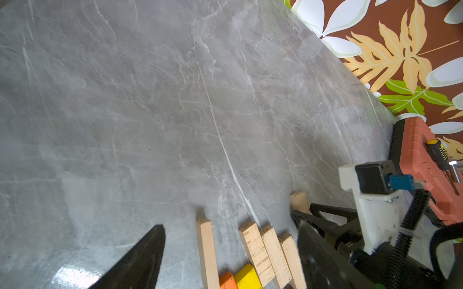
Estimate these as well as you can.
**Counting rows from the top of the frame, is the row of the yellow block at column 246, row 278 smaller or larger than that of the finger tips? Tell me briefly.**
The row number is larger for the yellow block at column 246, row 278.

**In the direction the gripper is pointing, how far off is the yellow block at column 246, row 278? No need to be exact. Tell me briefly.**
About 5 cm.

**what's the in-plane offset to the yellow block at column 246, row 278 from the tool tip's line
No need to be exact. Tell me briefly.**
2 cm right and 16 cm down should do it.

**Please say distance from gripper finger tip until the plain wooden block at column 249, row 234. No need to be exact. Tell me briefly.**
Distance is 15 cm.

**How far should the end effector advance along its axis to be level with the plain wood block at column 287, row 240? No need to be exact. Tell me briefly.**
That'd be 10 cm.

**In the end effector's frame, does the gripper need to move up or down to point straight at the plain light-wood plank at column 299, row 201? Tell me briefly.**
You'd move down.

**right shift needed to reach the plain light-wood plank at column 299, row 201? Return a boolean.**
True

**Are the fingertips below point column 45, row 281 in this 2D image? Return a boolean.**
False.

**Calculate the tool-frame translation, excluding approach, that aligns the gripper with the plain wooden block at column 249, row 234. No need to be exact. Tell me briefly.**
Shift 3 cm right and 12 cm down.

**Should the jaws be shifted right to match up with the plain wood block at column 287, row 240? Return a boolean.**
True

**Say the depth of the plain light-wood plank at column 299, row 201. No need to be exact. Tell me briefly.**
It's roughly 29 cm from the lens.

